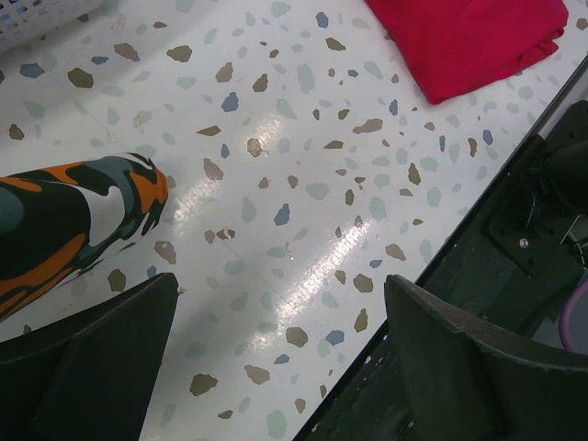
end effector approach distance the black-orange-white garment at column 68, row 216	7 mm
end effector approach distance the red cloth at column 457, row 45	263 mm
the black-orange-white garment side relative to gripper (left/right)	Left
